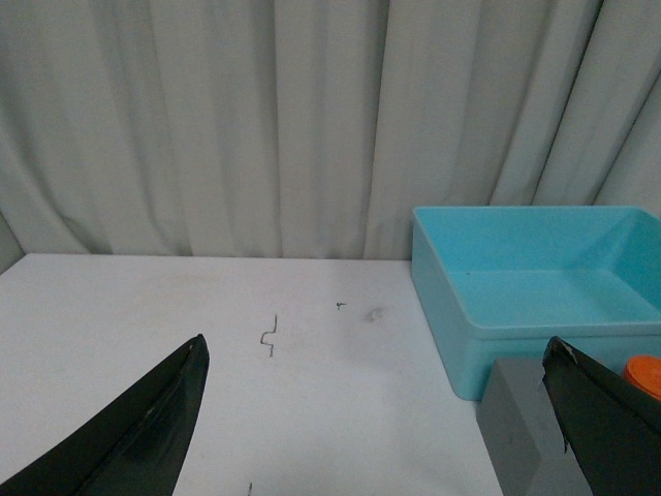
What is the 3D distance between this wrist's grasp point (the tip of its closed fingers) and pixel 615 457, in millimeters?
54

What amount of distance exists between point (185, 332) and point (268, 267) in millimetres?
157

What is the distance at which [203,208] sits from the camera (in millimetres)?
550

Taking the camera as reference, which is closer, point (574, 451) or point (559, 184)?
point (574, 451)

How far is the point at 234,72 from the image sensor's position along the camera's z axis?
45.5 centimetres

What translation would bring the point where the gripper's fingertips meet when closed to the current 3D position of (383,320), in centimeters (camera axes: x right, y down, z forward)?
(5.5, 5.9, 39.2)

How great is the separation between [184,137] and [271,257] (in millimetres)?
208

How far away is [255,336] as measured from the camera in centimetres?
46.9

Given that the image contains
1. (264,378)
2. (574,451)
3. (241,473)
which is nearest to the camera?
(574,451)

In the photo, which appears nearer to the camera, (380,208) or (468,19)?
(468,19)

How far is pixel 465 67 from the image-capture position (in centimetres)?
44.5

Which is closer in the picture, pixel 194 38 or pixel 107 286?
pixel 194 38

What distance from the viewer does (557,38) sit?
16.97 inches

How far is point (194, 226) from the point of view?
1.874ft

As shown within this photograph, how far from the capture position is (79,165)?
523mm

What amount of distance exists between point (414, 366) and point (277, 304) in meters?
0.185

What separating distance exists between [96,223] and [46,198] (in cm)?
6.7

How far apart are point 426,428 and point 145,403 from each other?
34.3cm

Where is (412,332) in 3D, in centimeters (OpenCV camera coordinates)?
(9.6, 9.1, 47.9)

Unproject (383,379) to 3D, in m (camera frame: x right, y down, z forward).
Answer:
(0.054, 0.127, 0.417)

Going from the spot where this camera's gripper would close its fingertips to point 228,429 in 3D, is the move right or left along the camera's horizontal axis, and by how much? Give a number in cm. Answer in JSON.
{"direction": "left", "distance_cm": 9.9}

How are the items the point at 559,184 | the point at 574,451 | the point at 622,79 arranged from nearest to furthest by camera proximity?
the point at 574,451 → the point at 622,79 → the point at 559,184

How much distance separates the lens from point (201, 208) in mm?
550

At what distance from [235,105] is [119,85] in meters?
0.130

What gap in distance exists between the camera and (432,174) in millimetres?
520

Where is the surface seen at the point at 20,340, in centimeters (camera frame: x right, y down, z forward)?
(-34.9, 9.7, 45.9)

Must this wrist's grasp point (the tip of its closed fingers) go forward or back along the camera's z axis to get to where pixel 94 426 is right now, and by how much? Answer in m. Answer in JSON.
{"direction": "back", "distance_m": 0.032}
